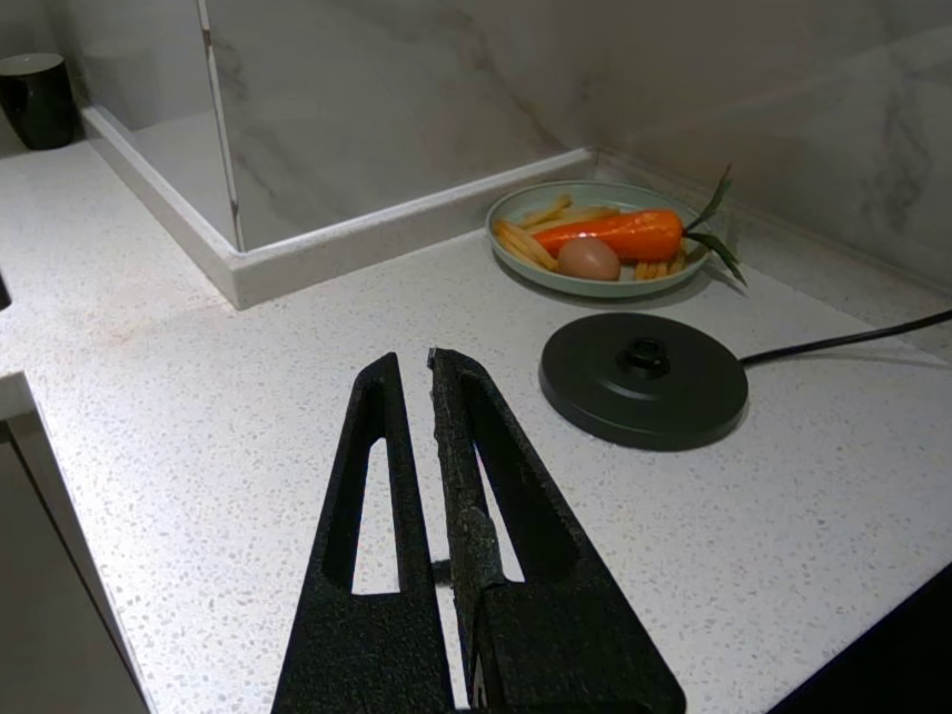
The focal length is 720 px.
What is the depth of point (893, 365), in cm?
50.1
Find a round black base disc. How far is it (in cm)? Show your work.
Pixel: (642, 378)
Edges: (540, 364), (746, 398)
Apparent size = √((746 - 540)² + (398 - 364)²) = 209 px
Actual size ≈ 13.2 cm
Distance from the camera = focal length × actual size / apparent size = 720 × 13.2 / 209 = 45.5 cm
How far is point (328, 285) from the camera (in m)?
0.606
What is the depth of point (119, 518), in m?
0.418
